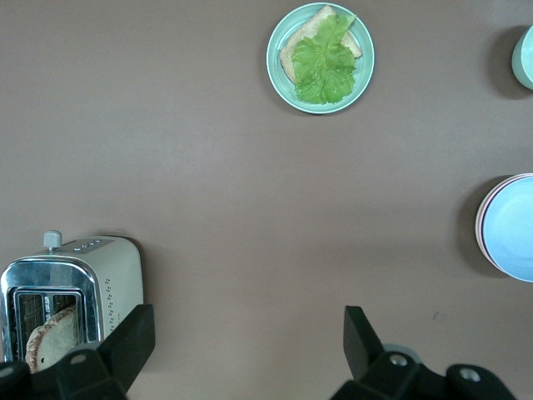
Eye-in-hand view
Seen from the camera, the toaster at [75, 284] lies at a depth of 481mm.
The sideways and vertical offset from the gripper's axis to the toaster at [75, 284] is 281mm to the left and 87mm down.
